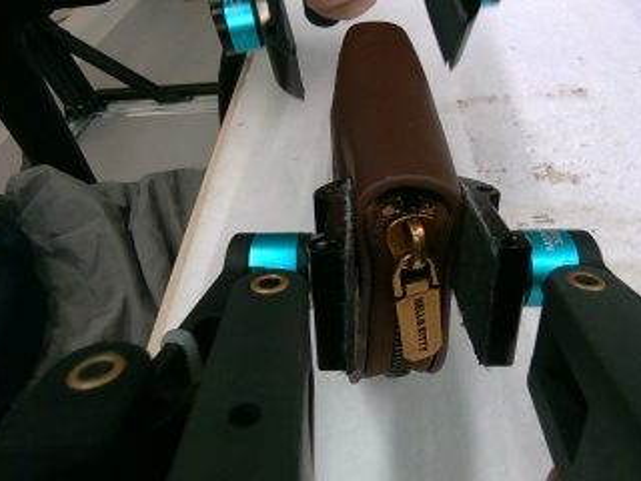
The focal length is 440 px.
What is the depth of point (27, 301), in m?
0.27
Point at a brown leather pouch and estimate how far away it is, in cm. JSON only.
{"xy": [391, 147], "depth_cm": 10.4}
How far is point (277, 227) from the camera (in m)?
0.21
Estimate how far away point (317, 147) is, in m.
0.24
